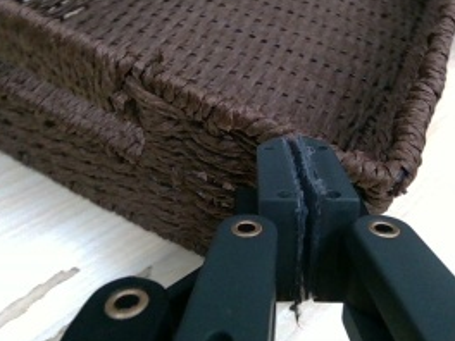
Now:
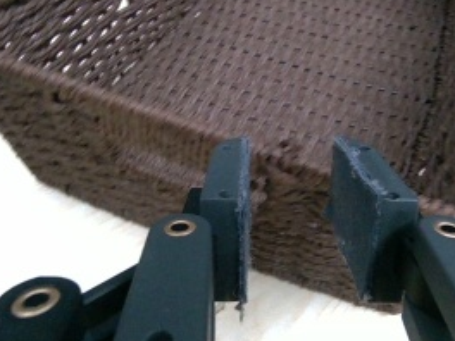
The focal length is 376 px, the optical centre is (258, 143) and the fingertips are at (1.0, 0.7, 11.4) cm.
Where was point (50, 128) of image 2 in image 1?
out of view
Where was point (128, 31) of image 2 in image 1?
out of view
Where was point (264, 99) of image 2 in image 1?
[210, 63]
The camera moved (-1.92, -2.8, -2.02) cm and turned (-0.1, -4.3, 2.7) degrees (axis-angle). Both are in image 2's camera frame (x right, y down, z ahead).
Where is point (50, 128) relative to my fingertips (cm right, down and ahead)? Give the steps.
In image 1: out of view, so can't triangulate
Depth by eye ≈ 19.0 cm
Right of the camera = (x − centre x) × depth ÷ focal length = (50 − 258) × 19.0 ÷ 376 = -10.5 cm
Down from the camera = (y − centre y) × depth ÷ focal length = (128 − 143) × 19.0 ÷ 376 = -0.8 cm
From the fingertips = (right, down, depth) − fingertips = (-10.5, -0.8, 19.0) − (1.0, 0.7, 11.4) = (-11.5, -1.5, 7.6) cm
Would closing now pinch that exact spot? no
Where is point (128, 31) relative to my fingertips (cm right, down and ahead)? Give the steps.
In image 1: out of view, so can't triangulate
Depth by eye ≈ 30.0 cm
Right of the camera = (x − centre x) × depth ÷ focal length = (128 − 258) × 30.0 ÷ 376 = -10.4 cm
Down from the camera = (y − centre y) × depth ÷ focal length = (31 − 143) × 30.0 ÷ 376 = -8.9 cm
From the fingertips = (right, down, depth) − fingertips = (-10.4, -8.9, 30.0) − (1.0, 0.7, 11.4) = (-11.4, -9.6, 18.6) cm
Would closing now pinch that exact spot? no
